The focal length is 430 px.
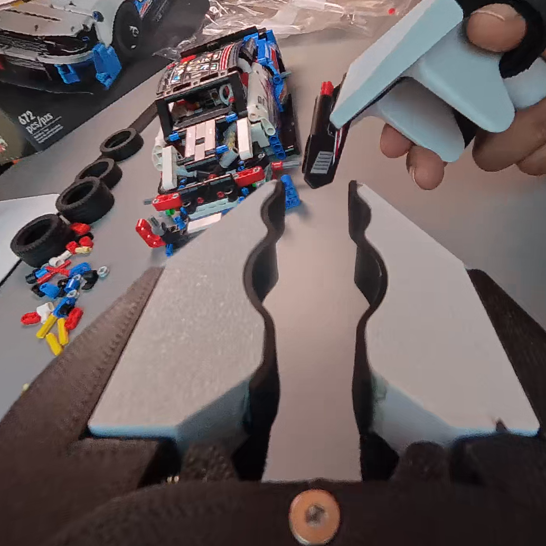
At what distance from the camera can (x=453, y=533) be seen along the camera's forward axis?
0.05 metres

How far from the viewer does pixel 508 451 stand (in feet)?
0.20

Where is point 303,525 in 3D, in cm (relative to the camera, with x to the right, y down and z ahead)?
(0.4, 3.0, 5.5)

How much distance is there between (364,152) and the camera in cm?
31.2

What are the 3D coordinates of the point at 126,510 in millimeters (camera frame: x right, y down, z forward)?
(-17, 27, 56)

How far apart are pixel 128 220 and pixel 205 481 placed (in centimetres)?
33.9

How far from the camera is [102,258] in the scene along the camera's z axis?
35.1 centimetres

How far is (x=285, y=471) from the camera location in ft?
0.64

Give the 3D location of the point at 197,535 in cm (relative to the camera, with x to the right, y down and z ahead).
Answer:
(-0.8, 2.9, 5.4)

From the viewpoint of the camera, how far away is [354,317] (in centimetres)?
22.9

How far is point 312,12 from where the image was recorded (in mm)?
464

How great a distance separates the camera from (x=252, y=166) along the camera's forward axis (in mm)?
308

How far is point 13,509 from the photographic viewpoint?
0.06 m
